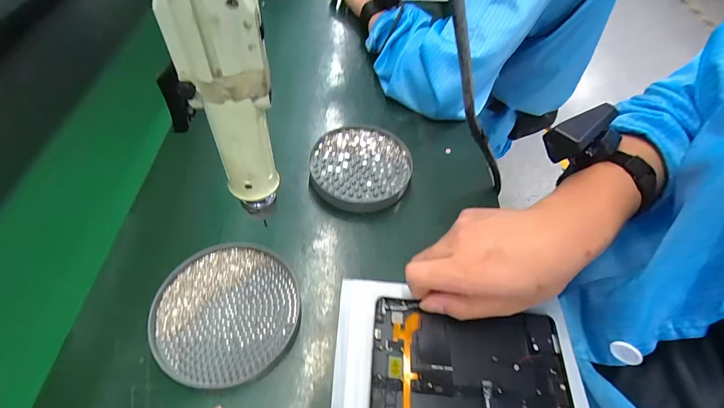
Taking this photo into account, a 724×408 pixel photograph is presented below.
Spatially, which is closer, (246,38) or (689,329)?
(246,38)

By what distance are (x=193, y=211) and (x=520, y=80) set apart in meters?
0.57

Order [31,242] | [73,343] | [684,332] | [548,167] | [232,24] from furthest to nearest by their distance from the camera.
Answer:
[548,167] → [31,242] → [73,343] → [684,332] → [232,24]

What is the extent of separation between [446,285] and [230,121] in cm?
18.9

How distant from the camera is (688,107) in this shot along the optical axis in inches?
11.86

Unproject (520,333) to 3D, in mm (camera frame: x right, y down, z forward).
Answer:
(134, 109, 286)

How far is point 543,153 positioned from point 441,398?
3.908 ft

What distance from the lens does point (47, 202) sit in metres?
0.38

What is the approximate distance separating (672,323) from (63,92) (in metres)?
0.62

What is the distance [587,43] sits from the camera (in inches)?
22.84

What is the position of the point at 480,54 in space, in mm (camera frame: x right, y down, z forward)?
(140, -175, 398)

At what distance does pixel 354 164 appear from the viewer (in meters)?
0.39

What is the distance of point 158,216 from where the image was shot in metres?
0.39

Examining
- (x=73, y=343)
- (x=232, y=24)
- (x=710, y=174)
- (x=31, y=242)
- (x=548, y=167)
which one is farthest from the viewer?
(x=548, y=167)

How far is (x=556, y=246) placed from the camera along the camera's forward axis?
256 mm

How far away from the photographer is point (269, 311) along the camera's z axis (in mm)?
287

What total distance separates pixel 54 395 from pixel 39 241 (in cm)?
21.2

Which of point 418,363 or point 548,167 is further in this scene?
point 548,167

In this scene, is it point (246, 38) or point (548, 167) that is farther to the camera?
point (548, 167)

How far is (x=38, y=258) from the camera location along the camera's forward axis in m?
0.37

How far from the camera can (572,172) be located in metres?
0.32

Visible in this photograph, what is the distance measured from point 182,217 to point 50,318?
166 millimetres

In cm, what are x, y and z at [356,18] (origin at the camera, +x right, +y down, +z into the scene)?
(-0.9, -34.9, 63.8)
